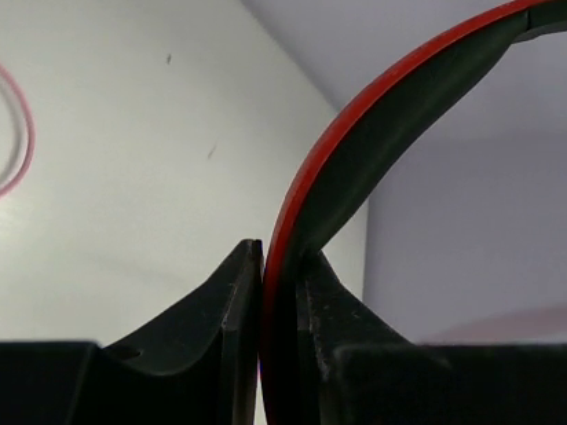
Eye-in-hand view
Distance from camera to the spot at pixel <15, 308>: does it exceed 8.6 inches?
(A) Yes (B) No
(A) Yes
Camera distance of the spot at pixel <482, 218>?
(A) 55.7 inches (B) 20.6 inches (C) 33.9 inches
(C) 33.9 inches
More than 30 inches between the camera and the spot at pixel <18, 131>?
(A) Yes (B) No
(B) No
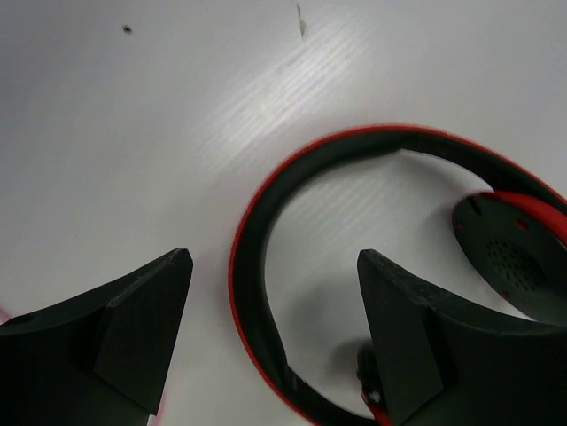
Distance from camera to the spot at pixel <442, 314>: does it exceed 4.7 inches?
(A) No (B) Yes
(A) No
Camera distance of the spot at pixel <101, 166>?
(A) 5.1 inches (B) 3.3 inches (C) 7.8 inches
(C) 7.8 inches
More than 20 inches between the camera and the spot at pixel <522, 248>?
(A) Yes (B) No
(B) No
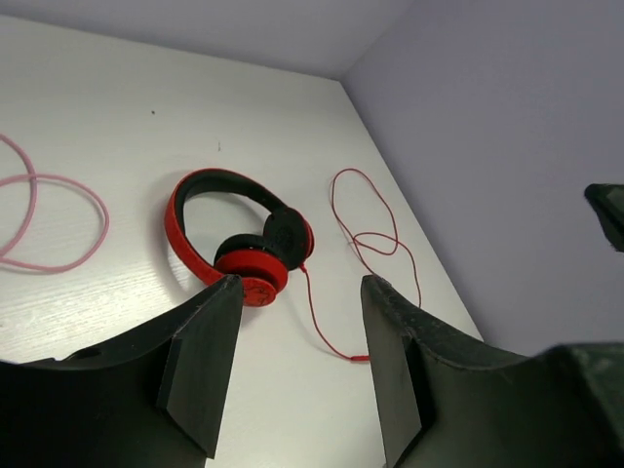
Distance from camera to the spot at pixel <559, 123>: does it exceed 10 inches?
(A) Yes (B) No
(A) Yes
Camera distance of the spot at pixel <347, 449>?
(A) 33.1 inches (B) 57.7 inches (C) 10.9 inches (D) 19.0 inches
(D) 19.0 inches
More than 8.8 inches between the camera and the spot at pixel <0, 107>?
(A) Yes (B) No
(A) Yes
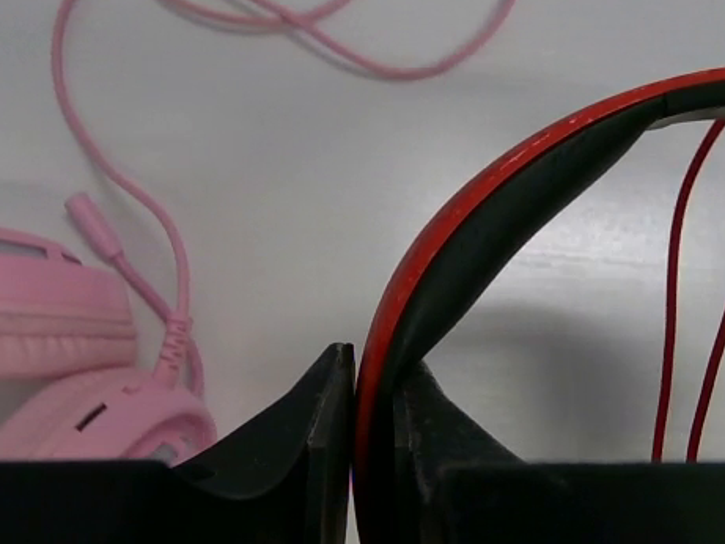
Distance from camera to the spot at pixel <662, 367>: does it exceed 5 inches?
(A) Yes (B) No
(A) Yes
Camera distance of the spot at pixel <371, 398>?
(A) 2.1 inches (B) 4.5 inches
(B) 4.5 inches
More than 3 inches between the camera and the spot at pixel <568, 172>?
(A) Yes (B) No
(A) Yes
